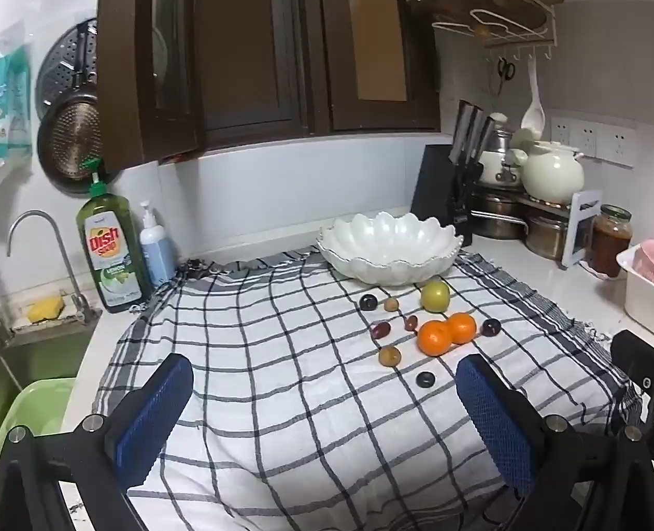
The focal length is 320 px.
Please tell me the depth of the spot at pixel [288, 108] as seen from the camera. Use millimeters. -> 762 mm
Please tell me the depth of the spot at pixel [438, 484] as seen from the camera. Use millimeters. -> 223 mm
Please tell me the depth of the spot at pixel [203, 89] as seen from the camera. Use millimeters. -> 666 mm
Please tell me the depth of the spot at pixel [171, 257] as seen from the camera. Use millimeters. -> 604 mm
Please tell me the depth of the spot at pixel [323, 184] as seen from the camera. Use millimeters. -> 724 mm
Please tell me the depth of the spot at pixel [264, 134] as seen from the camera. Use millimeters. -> 753 mm
